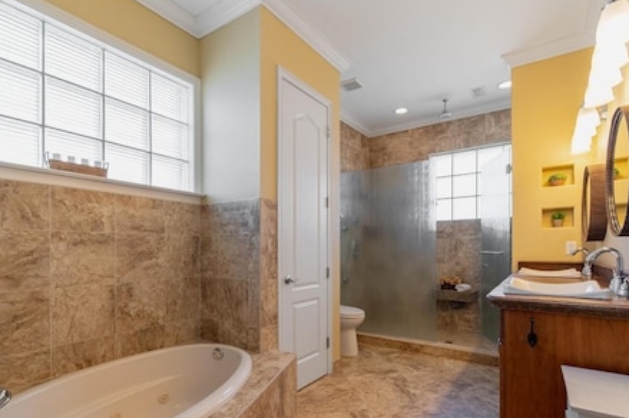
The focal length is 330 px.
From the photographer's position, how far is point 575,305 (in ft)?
3.80

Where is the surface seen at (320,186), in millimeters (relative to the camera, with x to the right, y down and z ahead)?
(64, -161, 2778)

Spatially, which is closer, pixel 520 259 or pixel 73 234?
pixel 73 234

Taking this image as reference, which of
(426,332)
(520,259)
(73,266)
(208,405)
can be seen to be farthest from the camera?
(426,332)

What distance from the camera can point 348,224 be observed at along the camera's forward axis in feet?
12.1

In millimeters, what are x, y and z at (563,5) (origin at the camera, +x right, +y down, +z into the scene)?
(1724, -1375, 2352)

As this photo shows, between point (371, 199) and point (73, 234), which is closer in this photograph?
point (73, 234)

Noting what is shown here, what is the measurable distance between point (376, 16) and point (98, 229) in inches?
92.5

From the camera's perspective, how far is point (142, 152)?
7.80ft

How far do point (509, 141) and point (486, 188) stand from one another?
2.15 feet

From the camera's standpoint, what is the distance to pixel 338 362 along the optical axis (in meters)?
2.87

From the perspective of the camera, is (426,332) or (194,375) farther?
(426,332)

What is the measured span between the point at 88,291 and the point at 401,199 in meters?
2.92

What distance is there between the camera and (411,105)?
12.7 ft

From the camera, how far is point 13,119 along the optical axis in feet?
5.97

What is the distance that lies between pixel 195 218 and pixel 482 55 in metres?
2.74

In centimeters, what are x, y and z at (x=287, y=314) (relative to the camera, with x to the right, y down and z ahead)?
(-19, 78, 230)

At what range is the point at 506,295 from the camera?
1.35 metres

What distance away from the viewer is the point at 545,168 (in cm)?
264

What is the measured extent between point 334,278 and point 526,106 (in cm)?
215

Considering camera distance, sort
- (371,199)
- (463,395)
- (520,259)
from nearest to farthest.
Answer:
(463,395) < (520,259) < (371,199)

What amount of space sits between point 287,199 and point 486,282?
237 cm

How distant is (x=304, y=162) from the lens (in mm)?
2619
